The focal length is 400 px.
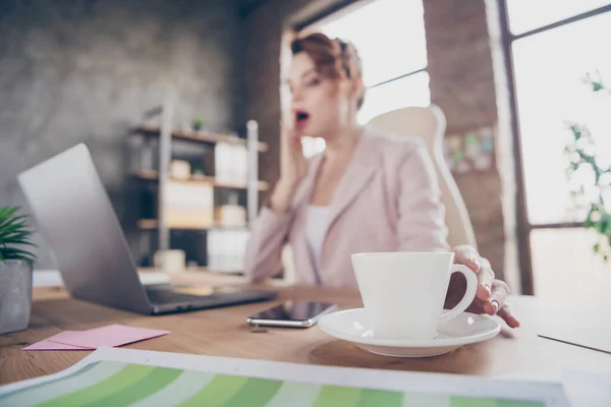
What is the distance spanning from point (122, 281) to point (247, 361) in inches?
14.9

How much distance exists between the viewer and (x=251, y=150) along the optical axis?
3889 millimetres

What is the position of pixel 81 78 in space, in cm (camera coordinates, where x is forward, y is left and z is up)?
(337, 186, 104)

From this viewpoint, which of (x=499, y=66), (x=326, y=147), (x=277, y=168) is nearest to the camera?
(x=326, y=147)

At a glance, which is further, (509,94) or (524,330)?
(509,94)

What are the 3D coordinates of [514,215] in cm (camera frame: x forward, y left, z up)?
(276, -143, -8)

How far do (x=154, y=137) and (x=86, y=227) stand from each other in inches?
126

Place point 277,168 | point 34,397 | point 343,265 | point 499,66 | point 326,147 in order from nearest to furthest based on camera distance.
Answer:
1. point 34,397
2. point 343,265
3. point 326,147
4. point 499,66
5. point 277,168

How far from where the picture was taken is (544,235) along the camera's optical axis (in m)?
2.75

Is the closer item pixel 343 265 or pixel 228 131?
pixel 343 265

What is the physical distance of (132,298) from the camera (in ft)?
2.09

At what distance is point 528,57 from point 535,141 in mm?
610

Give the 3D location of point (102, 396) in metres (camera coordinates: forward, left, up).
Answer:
(0.29, 0.15, -0.14)

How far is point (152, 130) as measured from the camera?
3395 mm

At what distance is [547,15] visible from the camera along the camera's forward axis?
2775 mm

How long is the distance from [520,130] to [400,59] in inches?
46.5

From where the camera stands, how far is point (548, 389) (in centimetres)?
25

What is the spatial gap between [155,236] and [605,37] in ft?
12.0

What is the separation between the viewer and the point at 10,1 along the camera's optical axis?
10.1ft

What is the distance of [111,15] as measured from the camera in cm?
357

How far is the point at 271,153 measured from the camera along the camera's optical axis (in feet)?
13.8

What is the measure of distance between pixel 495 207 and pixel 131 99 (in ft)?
10.2

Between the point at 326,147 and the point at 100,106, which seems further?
the point at 100,106
